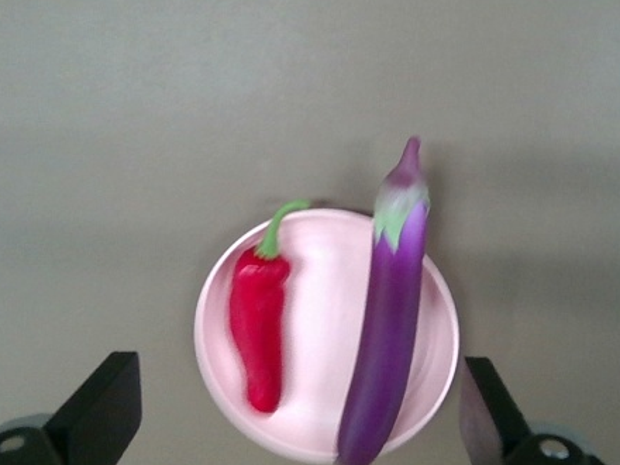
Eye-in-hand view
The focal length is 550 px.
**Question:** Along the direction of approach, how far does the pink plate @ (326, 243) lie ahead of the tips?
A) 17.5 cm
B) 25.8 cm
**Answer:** B) 25.8 cm

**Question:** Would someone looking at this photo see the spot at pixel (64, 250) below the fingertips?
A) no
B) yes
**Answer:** A) no

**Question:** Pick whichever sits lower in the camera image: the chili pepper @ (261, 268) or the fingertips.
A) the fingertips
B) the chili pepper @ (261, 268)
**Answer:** A) the fingertips

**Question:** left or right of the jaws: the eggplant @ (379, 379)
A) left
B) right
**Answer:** B) right

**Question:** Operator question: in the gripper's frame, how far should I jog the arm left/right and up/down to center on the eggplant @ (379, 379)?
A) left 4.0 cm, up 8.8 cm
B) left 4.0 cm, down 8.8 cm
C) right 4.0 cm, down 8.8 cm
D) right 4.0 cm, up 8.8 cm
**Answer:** C) right 4.0 cm, down 8.8 cm

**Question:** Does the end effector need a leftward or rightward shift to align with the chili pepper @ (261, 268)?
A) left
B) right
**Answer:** A) left

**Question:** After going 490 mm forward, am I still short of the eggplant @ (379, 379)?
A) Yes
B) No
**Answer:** B) No

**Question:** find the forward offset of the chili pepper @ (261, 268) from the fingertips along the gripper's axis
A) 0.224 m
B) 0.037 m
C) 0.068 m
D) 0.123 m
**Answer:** A) 0.224 m

